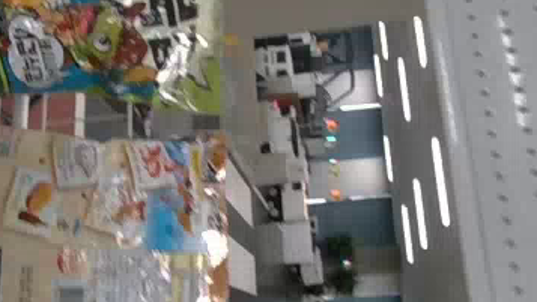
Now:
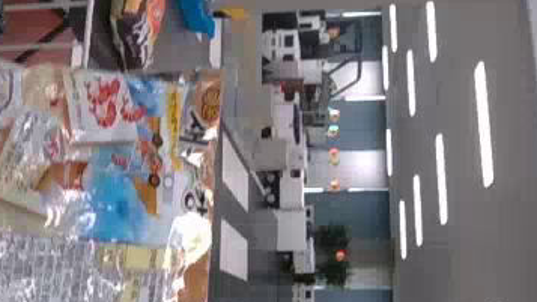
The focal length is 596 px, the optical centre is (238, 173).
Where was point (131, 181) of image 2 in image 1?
[174, 211]
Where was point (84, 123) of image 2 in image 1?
[142, 176]
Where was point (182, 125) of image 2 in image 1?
[202, 171]
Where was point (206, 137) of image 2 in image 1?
[218, 177]
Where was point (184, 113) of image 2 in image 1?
[203, 163]
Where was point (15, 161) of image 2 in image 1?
[102, 204]
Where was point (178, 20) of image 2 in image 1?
hidden
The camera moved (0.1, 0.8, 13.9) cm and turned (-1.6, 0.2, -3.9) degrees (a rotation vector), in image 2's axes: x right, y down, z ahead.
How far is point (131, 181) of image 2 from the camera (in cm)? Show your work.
Same point in image 1: (174, 211)
Lens distortion: small
With the camera's turn undone = (174, 211) rotated by (1.6, -0.2, 3.9) degrees = (170, 190)
Shift in x = 170 - 131 = 39 px
Pixels from centre = 170 - 238 = -68 px
Depth = (focal length * move right - pixels from centre * move ahead) / shift = (596 * 0.1 - (-68) * 13.9) / 39 = (59.6 - (-945.2)) / 39 = 1004.8 / 39 = 25.8 cm
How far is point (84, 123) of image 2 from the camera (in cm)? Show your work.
Same point in image 1: (142, 176)
Lens distortion: small
With the camera's turn undone = (142, 176) rotated by (1.6, -0.2, 3.9) degrees = (140, 153)
Shift in x = 140 - 84 = 56 px
Pixels from centre = 140 - 238 = -98 px
Depth = (focal length * move right - pixels from centre * move ahead) / shift = (596 * 0.1 - (-98) * 13.9) / 56 = (59.6 - (-1362.2)) / 56 = 1421.8 / 56 = 25.4 cm
